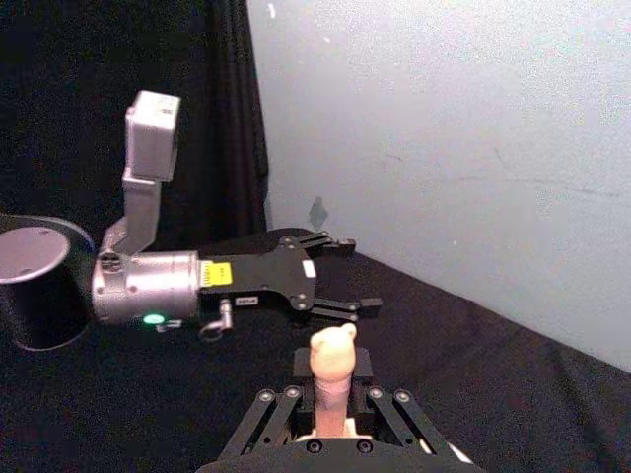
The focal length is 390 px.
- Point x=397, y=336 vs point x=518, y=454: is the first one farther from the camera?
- Yes.
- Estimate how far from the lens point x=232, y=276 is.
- Roughly 12.7 inches.
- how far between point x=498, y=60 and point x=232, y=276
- Roughly 15.2 inches.
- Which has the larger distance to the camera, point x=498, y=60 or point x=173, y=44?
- Point x=173, y=44.
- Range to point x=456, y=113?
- Roughly 19.8 inches.
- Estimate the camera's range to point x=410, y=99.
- Roughly 22.0 inches.
